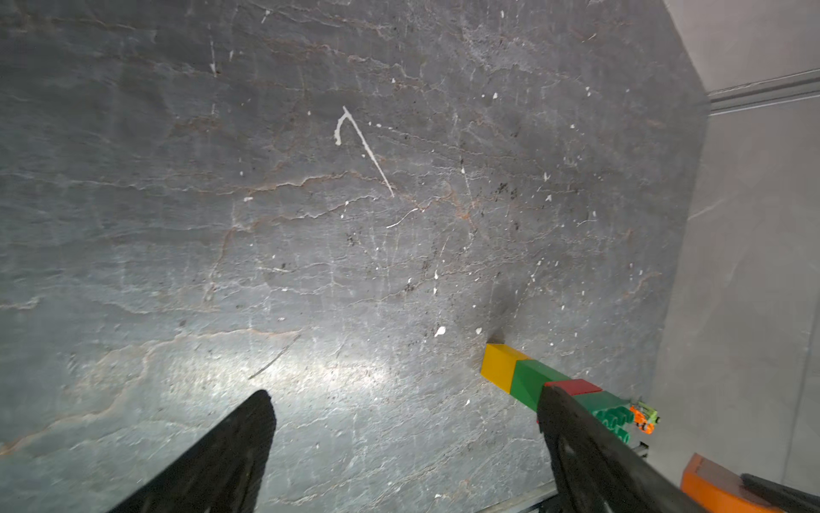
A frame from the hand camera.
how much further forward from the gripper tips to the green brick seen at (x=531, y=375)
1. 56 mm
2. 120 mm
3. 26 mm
2.

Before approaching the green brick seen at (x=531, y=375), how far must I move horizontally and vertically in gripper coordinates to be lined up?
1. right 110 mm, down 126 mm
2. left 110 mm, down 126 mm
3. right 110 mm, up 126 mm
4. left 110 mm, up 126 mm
1.

